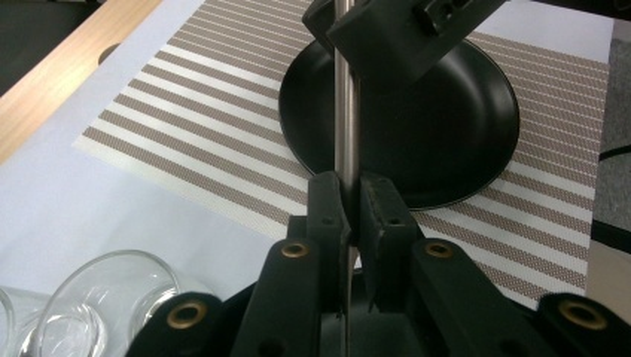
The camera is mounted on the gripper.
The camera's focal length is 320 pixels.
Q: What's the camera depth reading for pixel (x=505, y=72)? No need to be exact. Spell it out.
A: Thirteen inches.
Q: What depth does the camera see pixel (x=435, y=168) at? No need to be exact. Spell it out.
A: Eleven inches.
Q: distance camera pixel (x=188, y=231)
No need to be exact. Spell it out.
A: Eleven inches.
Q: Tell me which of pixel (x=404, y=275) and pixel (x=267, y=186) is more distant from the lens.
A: Pixel (x=267, y=186).
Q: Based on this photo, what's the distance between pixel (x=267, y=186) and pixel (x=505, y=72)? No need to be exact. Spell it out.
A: Eleven inches.
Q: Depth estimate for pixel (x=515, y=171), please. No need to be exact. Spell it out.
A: Eleven inches.
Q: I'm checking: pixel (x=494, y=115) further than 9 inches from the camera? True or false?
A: True.
